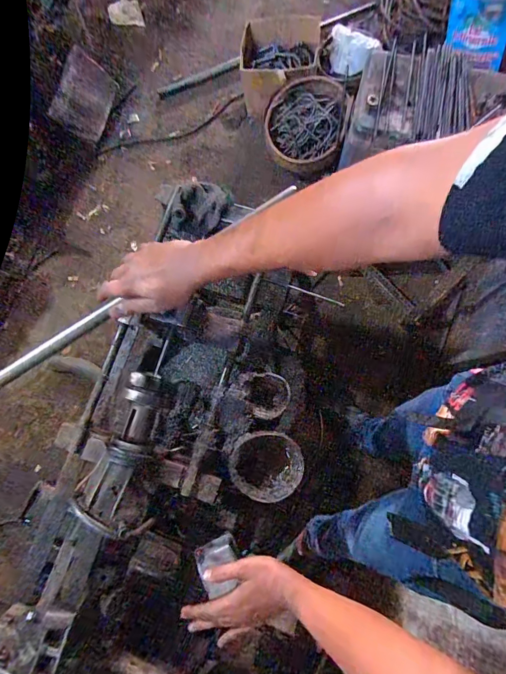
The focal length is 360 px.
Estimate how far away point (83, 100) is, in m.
1.462
